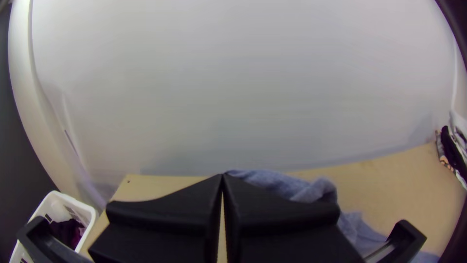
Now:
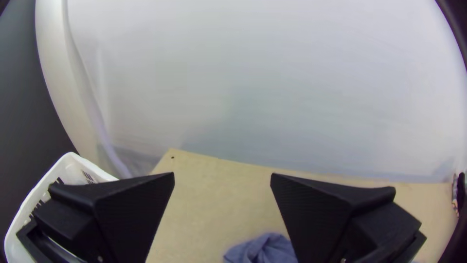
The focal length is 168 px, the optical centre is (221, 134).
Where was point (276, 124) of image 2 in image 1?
[211, 137]
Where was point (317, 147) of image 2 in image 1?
[259, 150]
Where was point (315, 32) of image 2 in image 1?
[222, 44]
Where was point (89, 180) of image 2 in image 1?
[71, 214]
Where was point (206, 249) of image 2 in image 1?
hidden
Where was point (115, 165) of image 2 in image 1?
[95, 199]
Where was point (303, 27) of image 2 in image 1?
[209, 43]
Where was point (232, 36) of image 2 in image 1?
[155, 69]
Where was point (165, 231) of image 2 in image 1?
hidden
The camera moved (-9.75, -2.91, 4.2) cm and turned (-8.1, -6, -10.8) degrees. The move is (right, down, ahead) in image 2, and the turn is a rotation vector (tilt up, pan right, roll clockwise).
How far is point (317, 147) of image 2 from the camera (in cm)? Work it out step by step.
Match in image 1: (259, 150)
Lens distortion: too large to triangulate
Depth by eye: about 34.6 cm
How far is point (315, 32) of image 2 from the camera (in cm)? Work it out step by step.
Match in image 1: (222, 44)
Lens distortion: too large to triangulate
Depth by eye: about 21.7 cm
